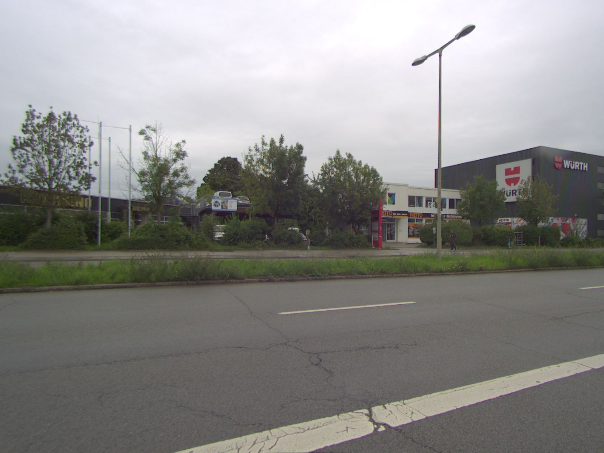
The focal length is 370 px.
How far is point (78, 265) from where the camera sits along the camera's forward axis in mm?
10205

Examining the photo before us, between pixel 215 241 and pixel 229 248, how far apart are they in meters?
2.74

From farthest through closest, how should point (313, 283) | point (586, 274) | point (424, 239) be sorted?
point (424, 239) > point (586, 274) > point (313, 283)

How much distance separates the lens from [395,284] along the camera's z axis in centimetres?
1029

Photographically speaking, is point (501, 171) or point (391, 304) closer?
point (391, 304)

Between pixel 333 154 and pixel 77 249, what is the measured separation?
20.6 metres

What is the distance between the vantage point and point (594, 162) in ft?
172

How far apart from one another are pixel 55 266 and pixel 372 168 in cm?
2733

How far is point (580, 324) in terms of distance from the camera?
6185mm

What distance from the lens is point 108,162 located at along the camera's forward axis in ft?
95.6

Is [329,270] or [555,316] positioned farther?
[329,270]

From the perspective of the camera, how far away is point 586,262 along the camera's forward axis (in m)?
16.1

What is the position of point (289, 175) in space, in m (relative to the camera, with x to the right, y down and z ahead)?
(-0.98, -3.98, 30.14)

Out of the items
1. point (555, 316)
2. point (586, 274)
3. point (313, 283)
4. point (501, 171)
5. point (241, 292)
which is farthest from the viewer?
point (501, 171)

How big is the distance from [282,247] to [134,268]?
66.5ft

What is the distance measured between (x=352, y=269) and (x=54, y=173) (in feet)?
72.3

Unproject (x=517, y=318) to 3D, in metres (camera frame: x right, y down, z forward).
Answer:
(3.92, 1.61, 6.65)

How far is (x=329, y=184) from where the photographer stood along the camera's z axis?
3193 centimetres

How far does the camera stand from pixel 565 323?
6269 mm

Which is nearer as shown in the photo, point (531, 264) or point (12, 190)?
point (531, 264)

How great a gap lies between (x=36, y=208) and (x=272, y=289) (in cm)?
2195

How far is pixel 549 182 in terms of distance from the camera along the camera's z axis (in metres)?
48.4

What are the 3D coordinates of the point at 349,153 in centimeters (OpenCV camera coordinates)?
(433, -635, 3379)
